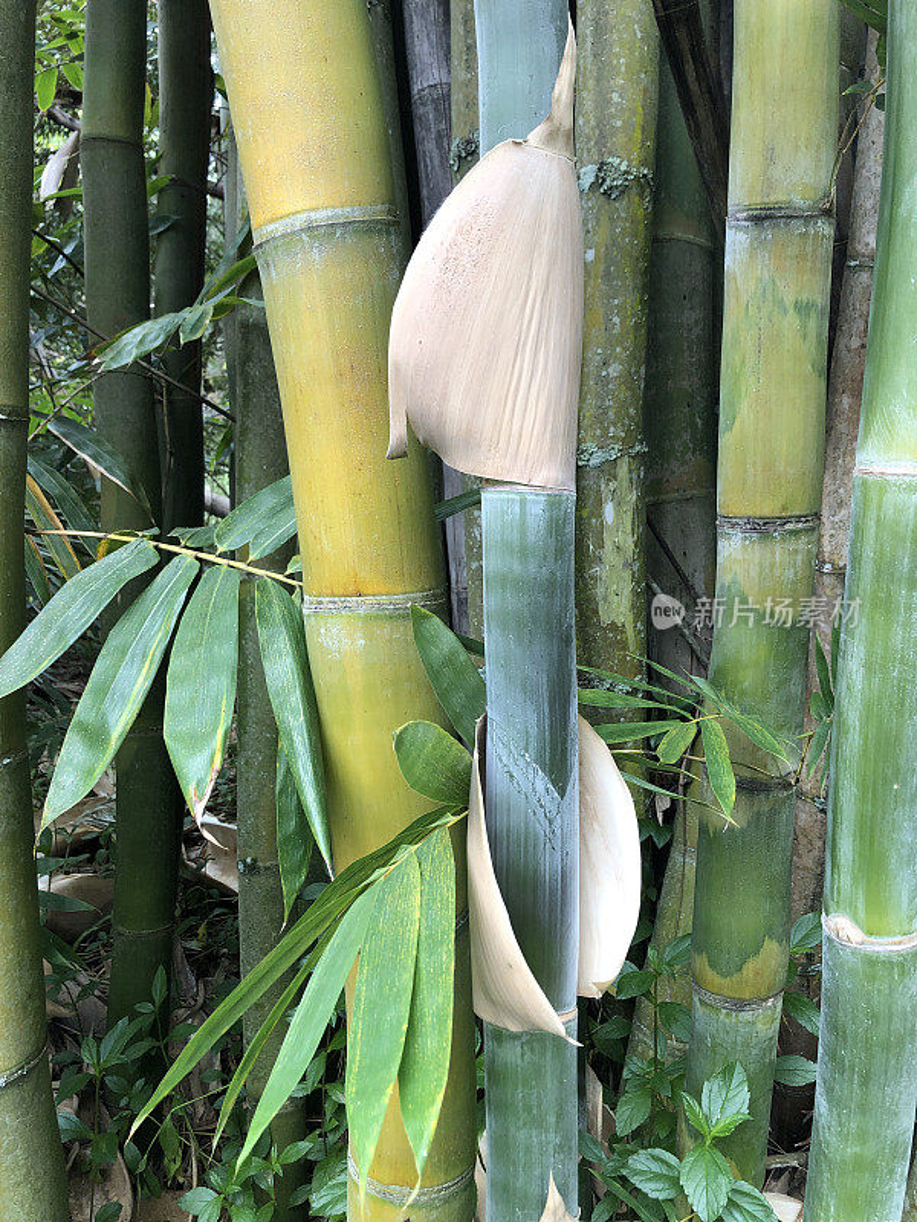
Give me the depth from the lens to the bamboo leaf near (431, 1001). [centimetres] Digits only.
89.9
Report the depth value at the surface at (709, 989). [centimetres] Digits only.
126.5
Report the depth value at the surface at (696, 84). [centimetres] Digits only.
123.9
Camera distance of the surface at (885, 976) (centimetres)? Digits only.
102.0
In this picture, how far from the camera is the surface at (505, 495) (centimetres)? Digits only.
92.2
